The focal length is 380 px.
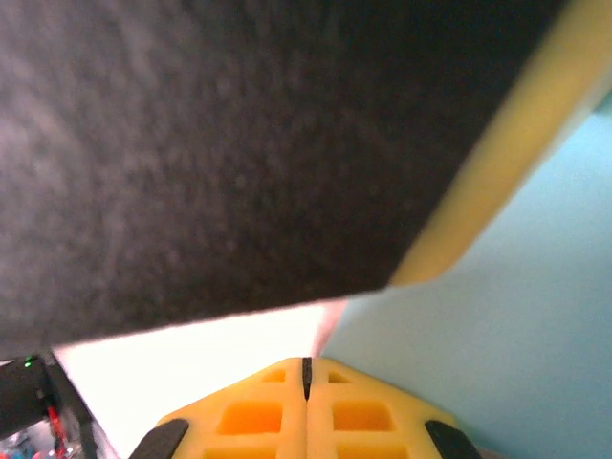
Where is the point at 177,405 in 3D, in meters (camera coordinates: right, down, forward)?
(-0.057, 0.076, 0.165)

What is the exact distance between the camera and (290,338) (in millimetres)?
100

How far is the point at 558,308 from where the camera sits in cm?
5.5

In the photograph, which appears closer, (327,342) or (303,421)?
(303,421)

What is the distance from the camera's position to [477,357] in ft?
0.214

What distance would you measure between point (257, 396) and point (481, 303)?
0.044 meters

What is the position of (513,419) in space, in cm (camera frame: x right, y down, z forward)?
(3.5, 3.2, 6.3)

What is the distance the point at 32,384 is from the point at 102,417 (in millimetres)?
127

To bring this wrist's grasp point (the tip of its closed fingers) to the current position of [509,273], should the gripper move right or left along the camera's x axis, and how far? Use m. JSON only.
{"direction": "right", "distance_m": 0.031}

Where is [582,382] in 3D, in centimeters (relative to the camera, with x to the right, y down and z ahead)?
(4.1, 2.2, 5.5)

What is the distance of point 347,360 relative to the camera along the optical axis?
8.7 centimetres

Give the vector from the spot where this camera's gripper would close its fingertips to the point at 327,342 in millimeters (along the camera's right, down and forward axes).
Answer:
(4, -9, -3)

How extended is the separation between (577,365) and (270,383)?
52 mm

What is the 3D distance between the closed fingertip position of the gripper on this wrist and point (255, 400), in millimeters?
25

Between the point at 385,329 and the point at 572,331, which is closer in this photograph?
the point at 572,331

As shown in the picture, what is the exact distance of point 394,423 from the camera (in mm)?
64

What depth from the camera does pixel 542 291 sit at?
5.6 cm

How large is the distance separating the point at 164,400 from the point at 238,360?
0.075m

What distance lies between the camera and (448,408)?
0.071 meters

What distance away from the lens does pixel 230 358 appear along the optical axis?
0.405ft

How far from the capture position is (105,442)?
0.281 metres
